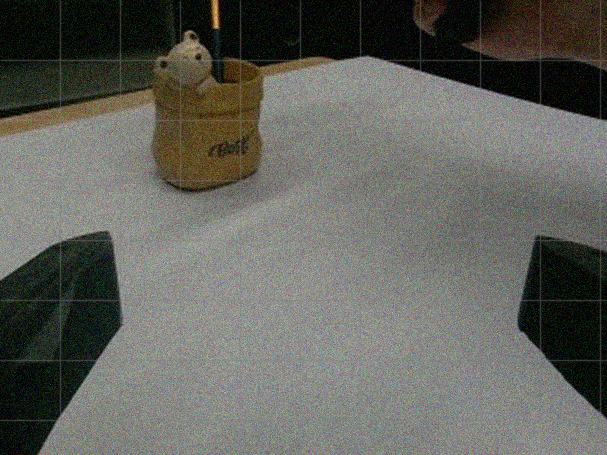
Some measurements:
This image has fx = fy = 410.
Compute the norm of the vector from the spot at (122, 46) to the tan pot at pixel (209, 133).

1623 mm

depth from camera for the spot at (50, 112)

443 mm

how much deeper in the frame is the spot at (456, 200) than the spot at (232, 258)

85 mm

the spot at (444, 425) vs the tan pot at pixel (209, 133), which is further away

the tan pot at pixel (209, 133)

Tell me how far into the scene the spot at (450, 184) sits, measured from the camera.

351 mm

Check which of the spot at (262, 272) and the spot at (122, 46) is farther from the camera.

the spot at (122, 46)

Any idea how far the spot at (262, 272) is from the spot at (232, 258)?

21 mm

